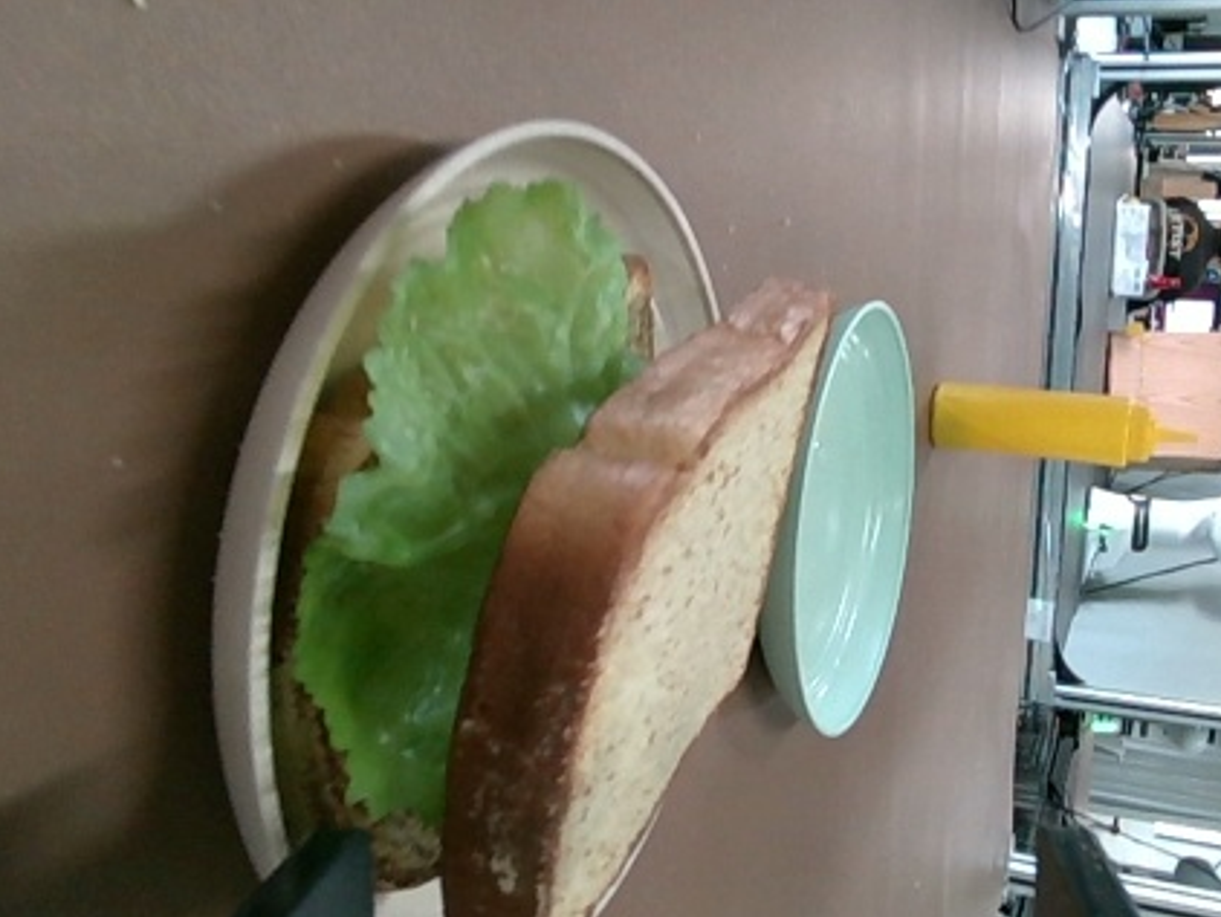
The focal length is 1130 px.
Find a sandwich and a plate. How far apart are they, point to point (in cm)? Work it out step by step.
Sandwich: at (528, 545), depth ≈ 16.4 cm
Plate: at (843, 542), depth ≈ 58.0 cm
Offset across the image ≈ 8.2 cm
Depth offset = 58.0 − 16.4 = 41.6 cm
Distance = √(offset across the image² + depth offset²) = √(8.2² + 41.6²) = 42.4 cm
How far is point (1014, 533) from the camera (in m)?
1.358
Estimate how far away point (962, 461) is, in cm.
96.4
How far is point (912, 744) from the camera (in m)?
0.841
